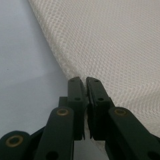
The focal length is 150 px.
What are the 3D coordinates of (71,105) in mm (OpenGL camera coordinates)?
(-5, -13, -75)

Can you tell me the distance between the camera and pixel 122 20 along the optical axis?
0.584 ft

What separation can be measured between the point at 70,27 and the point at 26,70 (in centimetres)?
6.3

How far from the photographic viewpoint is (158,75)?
0.154 meters

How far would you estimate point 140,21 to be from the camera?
18.5 cm

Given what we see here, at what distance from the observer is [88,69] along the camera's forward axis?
129 mm

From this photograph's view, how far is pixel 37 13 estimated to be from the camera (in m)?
0.146

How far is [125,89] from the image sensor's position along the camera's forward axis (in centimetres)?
12.8

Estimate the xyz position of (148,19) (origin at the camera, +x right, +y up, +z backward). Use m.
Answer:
(0.086, 0.077, -0.190)

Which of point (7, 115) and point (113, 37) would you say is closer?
point (7, 115)

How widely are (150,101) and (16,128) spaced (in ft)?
0.382

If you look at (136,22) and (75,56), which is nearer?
(75,56)

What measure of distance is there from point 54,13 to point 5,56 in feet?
0.221

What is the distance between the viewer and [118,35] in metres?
0.167

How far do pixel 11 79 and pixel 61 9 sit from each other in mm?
96

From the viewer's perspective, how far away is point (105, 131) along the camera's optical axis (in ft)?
0.256

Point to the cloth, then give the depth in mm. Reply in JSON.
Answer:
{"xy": [134, 50], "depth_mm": 163}
